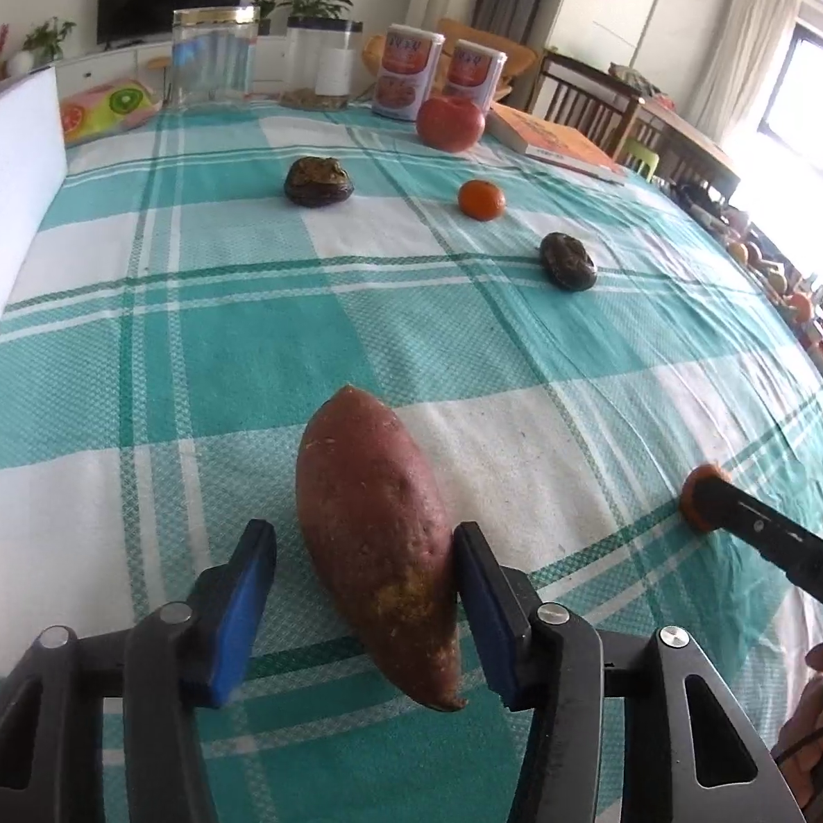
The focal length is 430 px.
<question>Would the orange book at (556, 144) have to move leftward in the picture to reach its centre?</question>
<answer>yes</answer>
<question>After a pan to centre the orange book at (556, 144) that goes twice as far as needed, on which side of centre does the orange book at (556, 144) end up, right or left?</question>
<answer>left</answer>
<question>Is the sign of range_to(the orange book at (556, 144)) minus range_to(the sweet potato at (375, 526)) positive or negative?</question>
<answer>positive</answer>
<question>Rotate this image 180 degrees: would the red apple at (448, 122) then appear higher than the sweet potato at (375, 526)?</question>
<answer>no</answer>
